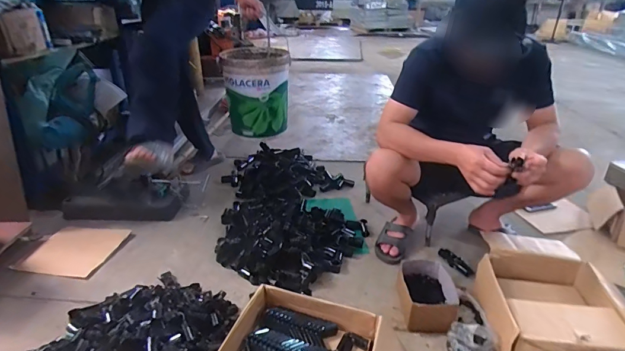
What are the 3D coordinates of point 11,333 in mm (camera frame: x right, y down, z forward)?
(-804, 422, 1001)

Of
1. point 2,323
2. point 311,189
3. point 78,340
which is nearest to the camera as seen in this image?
point 78,340

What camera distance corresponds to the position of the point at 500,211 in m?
1.394

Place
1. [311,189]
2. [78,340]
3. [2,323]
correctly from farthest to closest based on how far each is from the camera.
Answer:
[311,189]
[2,323]
[78,340]

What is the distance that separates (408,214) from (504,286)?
378 millimetres

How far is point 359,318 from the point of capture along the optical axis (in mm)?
958

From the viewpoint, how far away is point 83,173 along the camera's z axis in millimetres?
1461

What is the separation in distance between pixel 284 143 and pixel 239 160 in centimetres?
32.9

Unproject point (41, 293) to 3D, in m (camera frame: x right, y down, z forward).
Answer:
(-0.816, 0.357, 1.131)

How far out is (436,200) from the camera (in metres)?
1.309

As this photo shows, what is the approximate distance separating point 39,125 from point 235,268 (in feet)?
2.988

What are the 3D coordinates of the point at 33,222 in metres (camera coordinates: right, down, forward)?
(-0.999, 0.169, 1.342)

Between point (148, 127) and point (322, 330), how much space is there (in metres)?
0.898

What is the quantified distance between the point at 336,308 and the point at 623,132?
208.9 cm

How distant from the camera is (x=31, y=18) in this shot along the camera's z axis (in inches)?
58.97

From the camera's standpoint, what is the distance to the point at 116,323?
0.968 m

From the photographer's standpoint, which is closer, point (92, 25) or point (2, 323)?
point (2, 323)

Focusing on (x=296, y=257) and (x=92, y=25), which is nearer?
(x=296, y=257)

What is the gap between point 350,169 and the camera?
1920 millimetres

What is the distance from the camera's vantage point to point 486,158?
3.147 feet

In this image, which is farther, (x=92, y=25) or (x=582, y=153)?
(x=92, y=25)

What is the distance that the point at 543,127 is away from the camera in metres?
1.144

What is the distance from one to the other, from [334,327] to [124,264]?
2.389 ft
